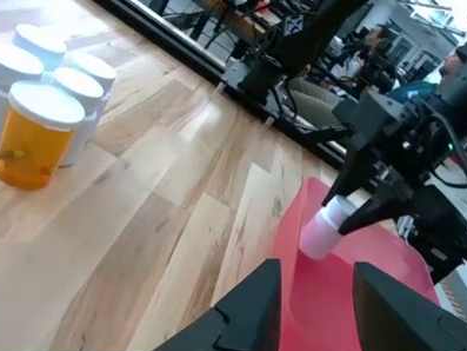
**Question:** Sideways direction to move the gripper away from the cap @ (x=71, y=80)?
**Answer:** Right.

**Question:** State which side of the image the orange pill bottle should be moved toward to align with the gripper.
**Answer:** Right.

